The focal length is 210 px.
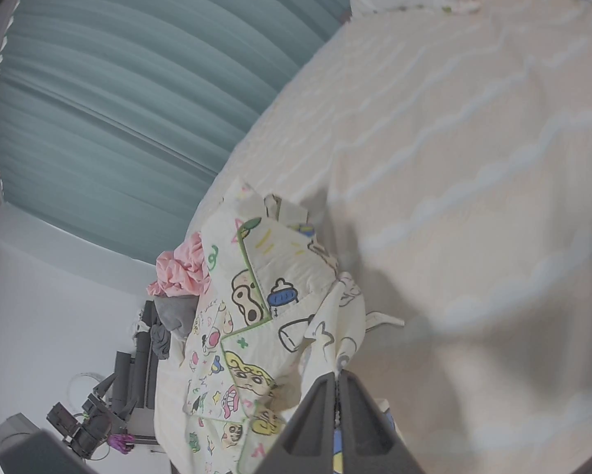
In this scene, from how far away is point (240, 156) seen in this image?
35.61 inches

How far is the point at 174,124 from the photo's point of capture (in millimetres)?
1318

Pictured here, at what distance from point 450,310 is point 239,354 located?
137 millimetres

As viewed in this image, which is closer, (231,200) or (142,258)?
(231,200)

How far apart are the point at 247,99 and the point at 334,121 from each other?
1215mm

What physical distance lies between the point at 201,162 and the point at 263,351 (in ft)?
5.70

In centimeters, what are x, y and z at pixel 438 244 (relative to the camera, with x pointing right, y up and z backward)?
(9.7, -0.3, -12.5)

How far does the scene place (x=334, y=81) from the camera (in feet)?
1.34

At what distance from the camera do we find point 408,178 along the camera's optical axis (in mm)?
167

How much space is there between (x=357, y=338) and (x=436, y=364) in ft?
0.18

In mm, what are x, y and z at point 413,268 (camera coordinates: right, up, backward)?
(83, -21, -135)

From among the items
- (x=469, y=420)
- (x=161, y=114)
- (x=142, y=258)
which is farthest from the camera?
(x=142, y=258)

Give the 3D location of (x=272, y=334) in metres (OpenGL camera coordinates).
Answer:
(-0.015, -0.058, -0.120)

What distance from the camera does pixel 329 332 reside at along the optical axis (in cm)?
10.0

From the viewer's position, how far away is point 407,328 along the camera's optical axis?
4.79 inches

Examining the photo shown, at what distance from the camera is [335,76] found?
0.42 m

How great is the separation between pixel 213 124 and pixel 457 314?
1640mm

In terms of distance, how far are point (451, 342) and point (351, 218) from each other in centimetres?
14.2

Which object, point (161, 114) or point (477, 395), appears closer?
point (477, 395)

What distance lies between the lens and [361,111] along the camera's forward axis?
10.83 inches

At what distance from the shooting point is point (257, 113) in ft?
4.36

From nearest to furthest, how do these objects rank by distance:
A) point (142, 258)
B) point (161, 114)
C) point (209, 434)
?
point (209, 434), point (161, 114), point (142, 258)
